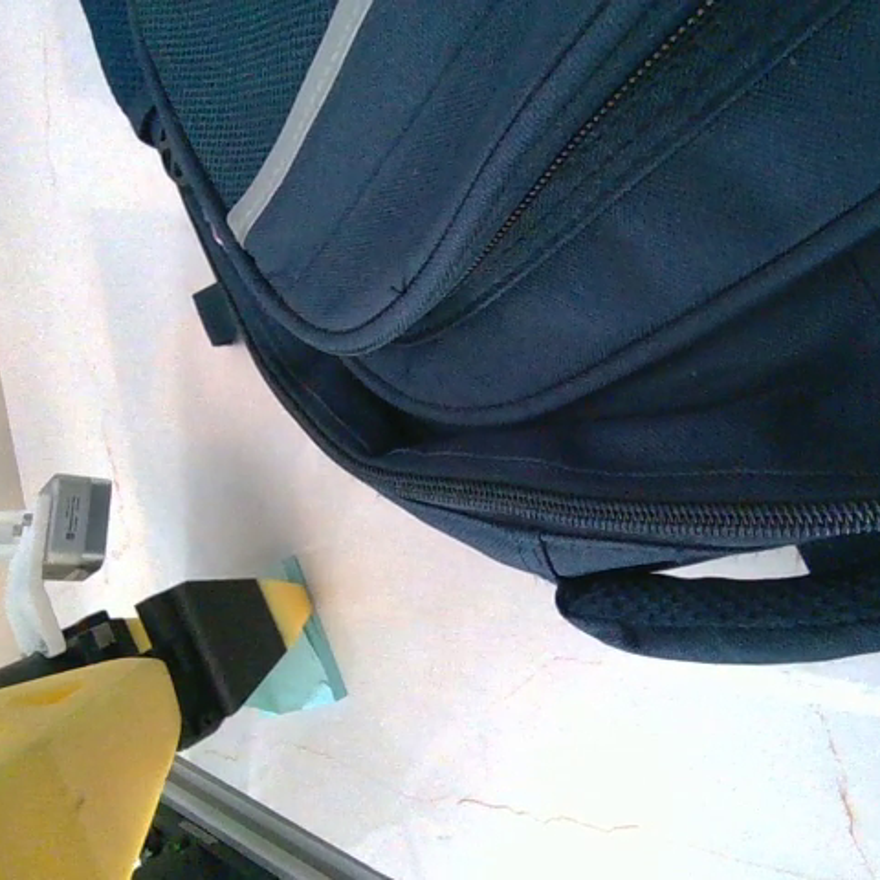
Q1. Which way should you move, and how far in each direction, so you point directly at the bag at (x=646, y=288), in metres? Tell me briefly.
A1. 0.021 m to the right and 0.037 m up, roughly.

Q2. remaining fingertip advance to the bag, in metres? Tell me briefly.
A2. About 0.063 m.

